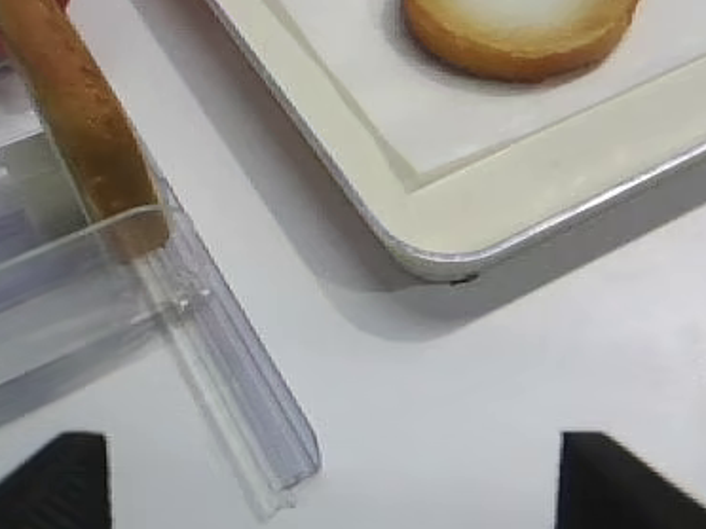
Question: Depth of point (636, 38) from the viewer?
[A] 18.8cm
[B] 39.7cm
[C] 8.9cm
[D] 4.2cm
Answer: B

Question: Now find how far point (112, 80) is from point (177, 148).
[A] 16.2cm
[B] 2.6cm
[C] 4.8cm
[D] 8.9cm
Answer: C

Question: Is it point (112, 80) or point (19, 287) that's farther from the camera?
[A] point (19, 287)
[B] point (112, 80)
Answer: B

